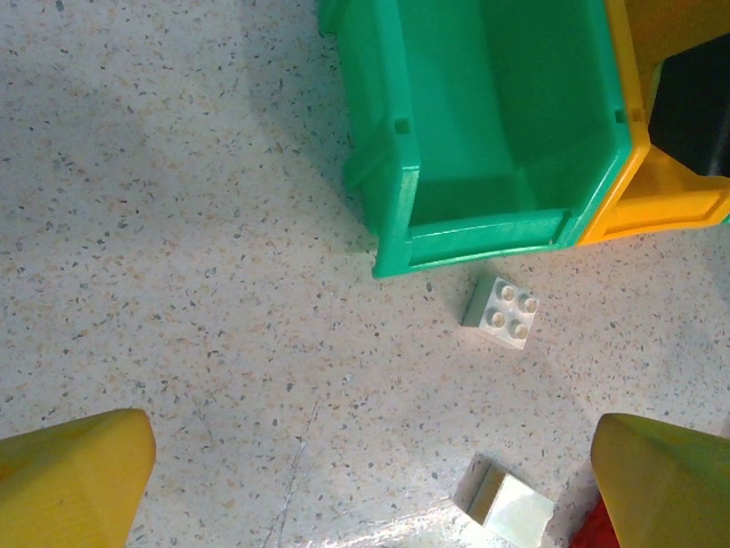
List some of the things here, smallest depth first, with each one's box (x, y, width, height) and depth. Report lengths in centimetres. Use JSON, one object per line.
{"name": "black plastic part", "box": [649, 34, 81, 143], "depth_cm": 19.5}
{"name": "white toy brick", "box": [462, 276, 78, 73], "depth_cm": 24.8}
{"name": "green plastic bin", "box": [319, 0, 313, 277], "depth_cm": 27.4}

